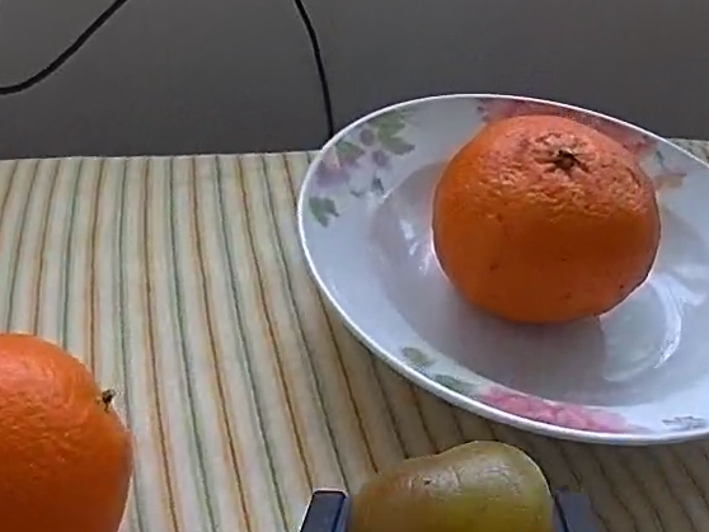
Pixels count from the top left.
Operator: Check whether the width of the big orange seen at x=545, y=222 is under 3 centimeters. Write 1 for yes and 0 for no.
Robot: 0
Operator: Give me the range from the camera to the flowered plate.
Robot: roughly 25.0 centimeters
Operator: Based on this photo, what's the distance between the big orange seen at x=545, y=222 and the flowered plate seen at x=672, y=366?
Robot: roughly 7.0 centimeters
